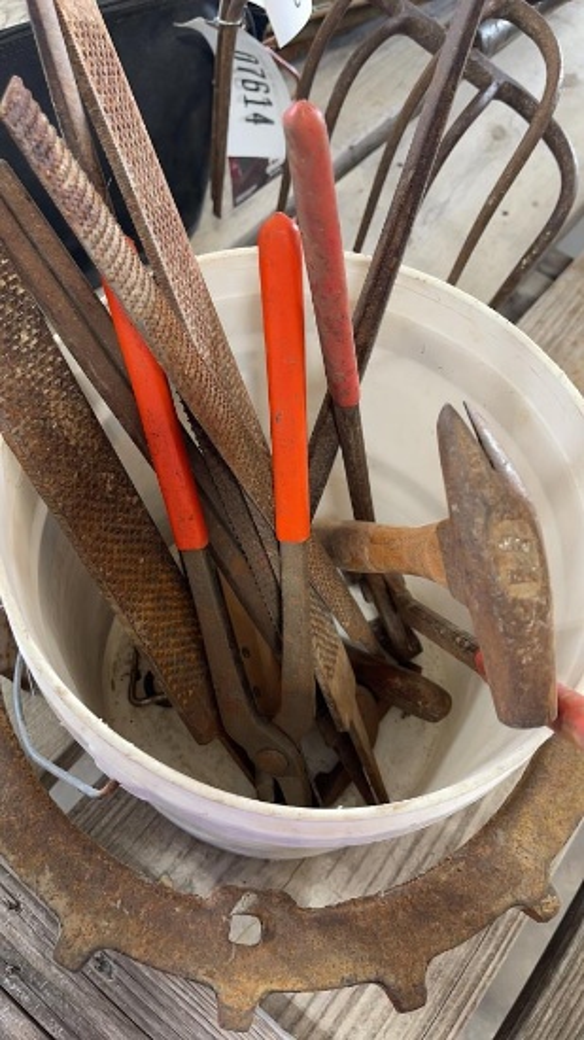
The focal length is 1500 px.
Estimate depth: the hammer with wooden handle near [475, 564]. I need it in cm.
Estimated at 59.2 cm.
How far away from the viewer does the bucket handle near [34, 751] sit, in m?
Estimated at 0.757 m.
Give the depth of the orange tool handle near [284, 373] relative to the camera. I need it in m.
That's 0.671 m.
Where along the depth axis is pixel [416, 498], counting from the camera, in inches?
The camera is 37.1 in from pixel [416, 498].
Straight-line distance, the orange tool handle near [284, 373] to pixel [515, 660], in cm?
approx 16.9 cm
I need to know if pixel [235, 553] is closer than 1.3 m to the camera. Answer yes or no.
Yes
